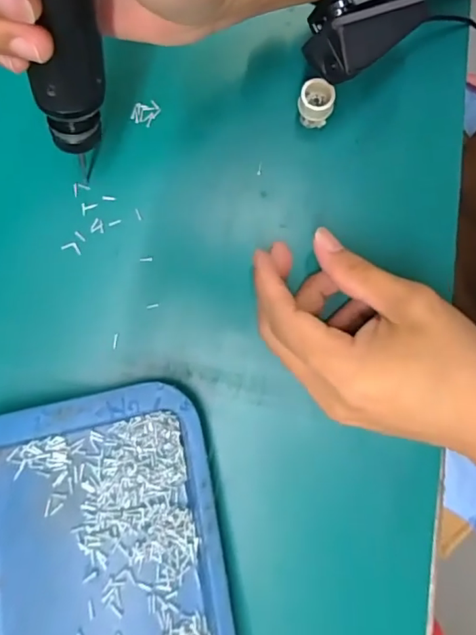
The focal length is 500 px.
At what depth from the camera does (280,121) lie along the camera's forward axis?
0.957 feet

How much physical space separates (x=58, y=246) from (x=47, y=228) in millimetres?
12

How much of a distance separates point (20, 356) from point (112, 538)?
9.9 centimetres

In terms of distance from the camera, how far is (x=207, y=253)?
0.984 ft

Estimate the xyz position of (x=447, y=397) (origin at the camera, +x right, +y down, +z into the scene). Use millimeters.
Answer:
(89, 27, 237)

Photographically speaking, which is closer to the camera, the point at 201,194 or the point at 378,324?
the point at 378,324

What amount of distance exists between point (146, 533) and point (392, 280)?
171mm

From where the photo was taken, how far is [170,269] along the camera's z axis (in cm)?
29.7

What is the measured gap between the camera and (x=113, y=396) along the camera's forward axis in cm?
27.3

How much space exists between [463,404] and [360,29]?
0.177 meters

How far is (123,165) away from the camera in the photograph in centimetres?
29.3

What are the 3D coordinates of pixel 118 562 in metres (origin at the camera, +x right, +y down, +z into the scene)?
(-0.057, 0.104, 0.295)

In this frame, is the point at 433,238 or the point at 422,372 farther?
the point at 433,238

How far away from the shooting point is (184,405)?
0.274 meters

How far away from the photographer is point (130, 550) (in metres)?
0.295

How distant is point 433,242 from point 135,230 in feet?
0.581

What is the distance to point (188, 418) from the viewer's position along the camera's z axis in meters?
0.275

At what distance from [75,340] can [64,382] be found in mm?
21

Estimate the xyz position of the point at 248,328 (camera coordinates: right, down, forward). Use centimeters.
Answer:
(0.6, -0.1, 29.9)

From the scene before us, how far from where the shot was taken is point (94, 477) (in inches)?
11.49
